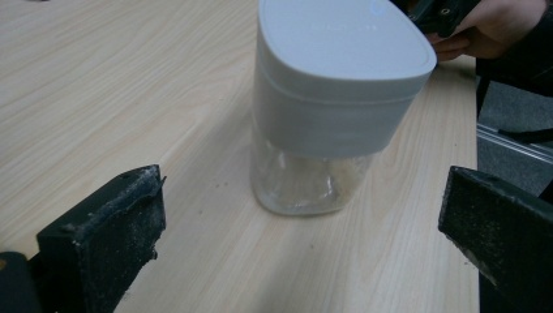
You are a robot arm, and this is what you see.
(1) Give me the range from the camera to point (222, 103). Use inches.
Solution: around 10.0 inches
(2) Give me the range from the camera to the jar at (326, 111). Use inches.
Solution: around 4.4 inches
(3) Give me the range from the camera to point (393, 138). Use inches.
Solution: around 9.7 inches
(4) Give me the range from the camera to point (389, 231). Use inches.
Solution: around 7.6 inches
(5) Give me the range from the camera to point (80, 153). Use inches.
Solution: around 8.1 inches
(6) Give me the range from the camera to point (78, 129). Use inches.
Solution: around 8.7 inches
